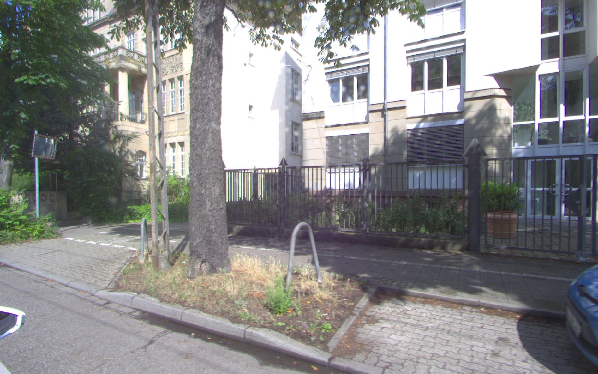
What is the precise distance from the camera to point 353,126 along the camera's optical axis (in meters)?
14.2

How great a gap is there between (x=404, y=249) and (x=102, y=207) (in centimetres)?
1312

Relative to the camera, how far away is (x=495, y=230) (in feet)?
21.5

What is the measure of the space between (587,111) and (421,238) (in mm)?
7998

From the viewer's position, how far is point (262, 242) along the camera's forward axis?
8.51m

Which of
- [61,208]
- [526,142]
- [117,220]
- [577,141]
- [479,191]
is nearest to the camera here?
[479,191]

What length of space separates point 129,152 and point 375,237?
16468 millimetres

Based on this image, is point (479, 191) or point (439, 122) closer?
point (479, 191)

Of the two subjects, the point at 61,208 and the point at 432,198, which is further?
the point at 61,208

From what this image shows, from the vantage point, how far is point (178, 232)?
10715mm

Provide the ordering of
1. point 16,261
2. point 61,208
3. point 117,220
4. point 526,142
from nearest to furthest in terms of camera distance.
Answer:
point 16,261, point 526,142, point 117,220, point 61,208

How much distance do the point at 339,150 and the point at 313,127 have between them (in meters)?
1.81

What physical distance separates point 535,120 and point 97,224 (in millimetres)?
18367

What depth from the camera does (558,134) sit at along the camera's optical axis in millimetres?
13356

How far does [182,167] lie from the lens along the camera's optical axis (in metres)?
20.2

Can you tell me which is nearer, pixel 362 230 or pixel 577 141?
pixel 362 230

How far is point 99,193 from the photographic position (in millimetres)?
13593

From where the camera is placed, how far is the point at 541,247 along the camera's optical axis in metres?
7.06

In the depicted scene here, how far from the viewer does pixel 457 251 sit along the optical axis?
6.80 meters

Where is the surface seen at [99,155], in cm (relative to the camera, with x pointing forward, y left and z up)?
(1383, 886, 136)

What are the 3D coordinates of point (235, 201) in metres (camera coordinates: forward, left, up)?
(10.05, 2.07, -0.45)

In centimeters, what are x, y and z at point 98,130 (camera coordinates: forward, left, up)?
(1806, 1162, 314)

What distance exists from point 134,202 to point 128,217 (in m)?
3.70
